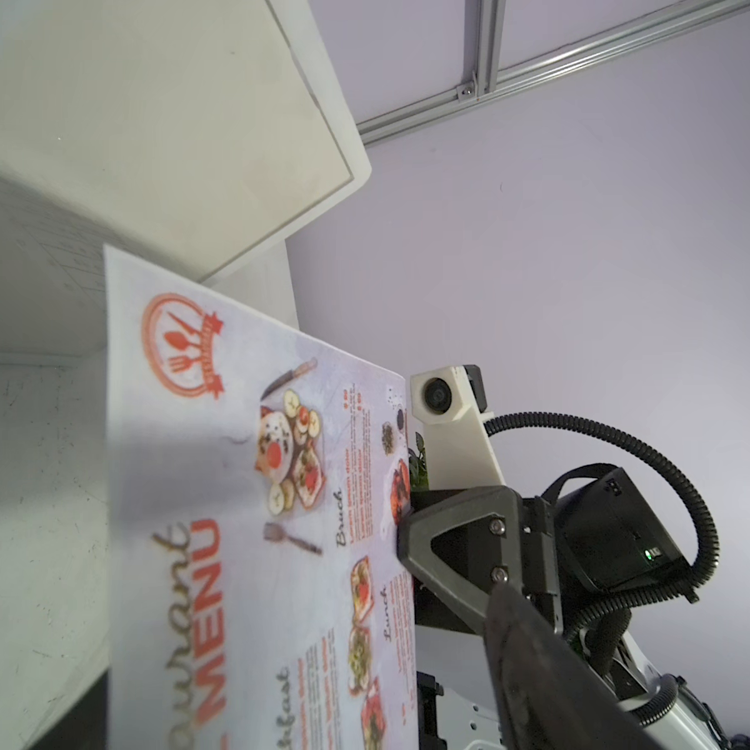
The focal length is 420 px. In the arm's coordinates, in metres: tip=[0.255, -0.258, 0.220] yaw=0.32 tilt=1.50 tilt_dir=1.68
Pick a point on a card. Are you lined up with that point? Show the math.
Card: pixel (257, 519)
Going straight down, the gripper lands at: (292, 616)
Offset right in the picture ≈ -0.024 m
Offset up in the picture ≈ 0.010 m
Picture right, in the arm's axes = (cos(yaw), sin(yaw)) = (cos(0.32), sin(0.32)) = (0.949, 0.315)
Picture up, in the arm's axes = (-sin(yaw), cos(yaw)) = (-0.315, 0.949)
Move = offset right · picture right + offset up · picture up = -0.024 · (0.949, 0.315) + 0.010 · (-0.315, 0.949) = (-0.026, 0.002) m
Goal = tip + move = (0.255, -0.258) + (-0.026, 0.002) = (0.229, -0.256) m
Distance to move = √((-0.026)² + 0.002²) = 0.026 m
Lined up (within 0.02 m)? 0.026 ≥ 0.02, so no
